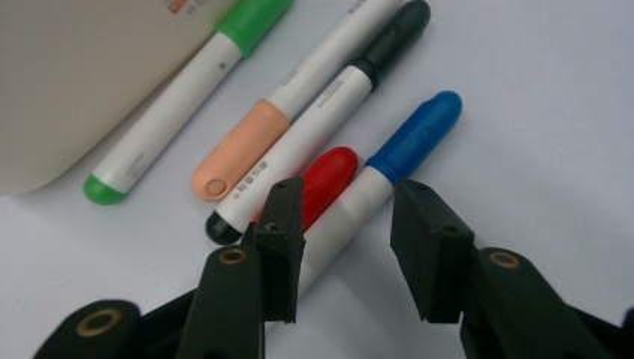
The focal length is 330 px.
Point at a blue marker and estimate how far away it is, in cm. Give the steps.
Pixel: (420, 132)
Edge pixels: (359, 176), (385, 200)
Apparent size = √((385 − 359)² + (200 − 176)²) = 35 px
Physical size ≈ 1.3 cm
Distance = focal length × physical size ÷ apparent size = 330 × 1.3 ÷ 35 = 12.3 cm
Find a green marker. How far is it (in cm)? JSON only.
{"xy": [141, 153], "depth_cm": 13.6}
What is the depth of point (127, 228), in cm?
13.9
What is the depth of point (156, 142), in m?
0.139
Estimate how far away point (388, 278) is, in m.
0.127
